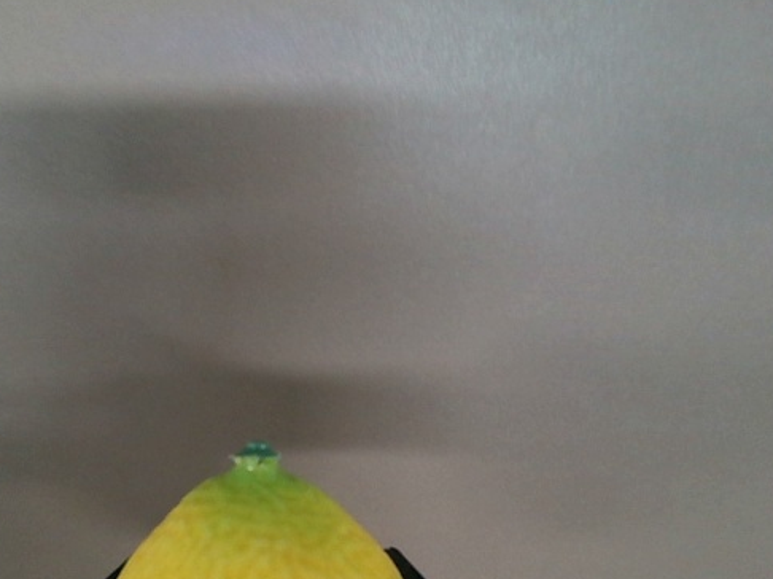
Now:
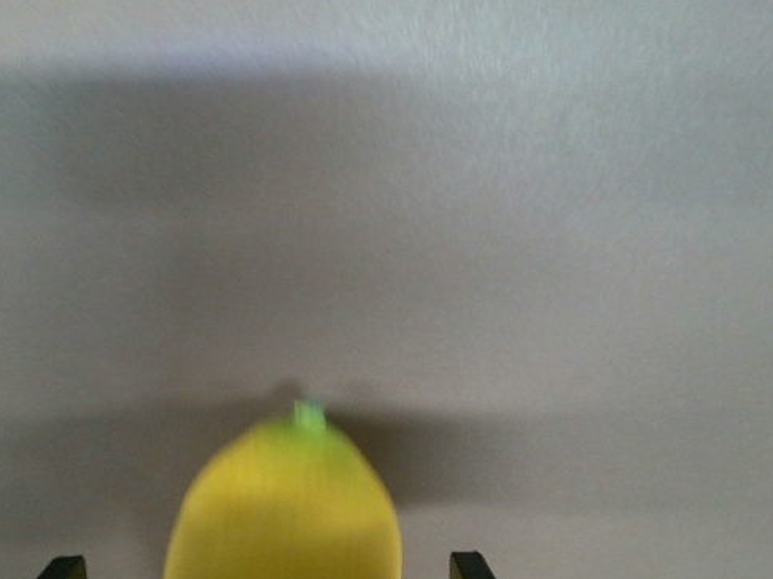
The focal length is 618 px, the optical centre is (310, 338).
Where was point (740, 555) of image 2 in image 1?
[681, 480]
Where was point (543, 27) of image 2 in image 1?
[515, 55]
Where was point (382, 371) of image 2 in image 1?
[391, 323]
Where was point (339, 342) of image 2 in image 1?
[357, 299]
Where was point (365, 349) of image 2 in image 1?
[377, 304]
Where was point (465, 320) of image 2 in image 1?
[456, 282]
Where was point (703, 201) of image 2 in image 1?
[641, 188]
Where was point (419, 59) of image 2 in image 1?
[421, 78]
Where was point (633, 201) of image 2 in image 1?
[587, 188]
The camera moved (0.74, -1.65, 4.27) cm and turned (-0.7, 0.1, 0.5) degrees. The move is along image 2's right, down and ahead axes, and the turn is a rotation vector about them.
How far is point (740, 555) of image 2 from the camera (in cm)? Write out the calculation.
In image 1: (681, 480)
Lens distortion: small
With the camera's turn undone = (681, 480) rotated by (0.7, -0.1, -0.5) degrees = (680, 469)
Shift in y = 469 - 555 = -86 px
Pixels from centre = 469 - 338 = 131 px
Depth = (focal length * move down - pixels from centre * move ahead) / shift = (618 * (-1.65) - 131 * 4.27) / (-86) = (-1019.7 - 559.37) / (-86) = -1579.07 / (-86) = 18.4 cm
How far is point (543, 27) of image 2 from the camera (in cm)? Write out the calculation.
In image 1: (515, 55)
Lens distortion: small
With the camera's turn undone = (515, 55) rotated by (0.7, -0.1, -0.5) degrees = (512, 44)
Shift in x = 512 - 543 = -31 px
Pixels from centre = 512 - 310 = 202 px
Depth = (focal length * move right - pixels from centre * move ahead) / shift = (618 * 0.74 - 202 * 4.27) / (-31) = (457.32 - 862.54) / (-31) = -405.22 / (-31) = 13.1 cm
